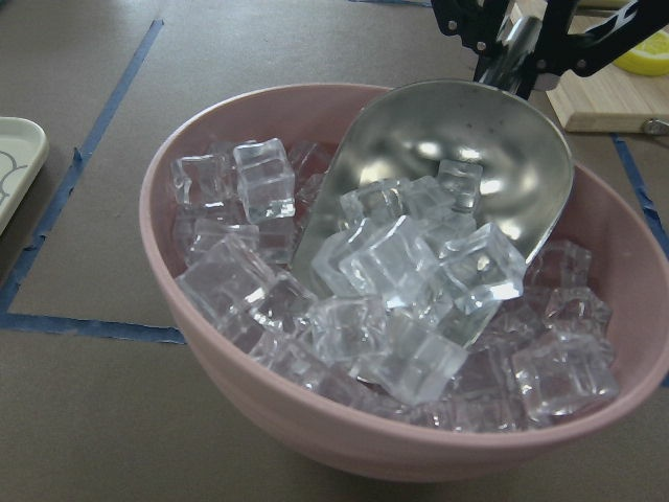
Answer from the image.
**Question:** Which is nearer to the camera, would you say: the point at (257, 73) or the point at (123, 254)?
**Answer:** The point at (123, 254)

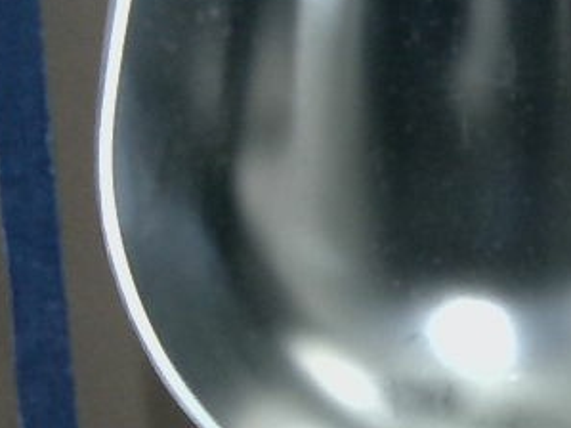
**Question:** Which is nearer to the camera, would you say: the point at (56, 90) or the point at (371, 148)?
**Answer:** The point at (371, 148)

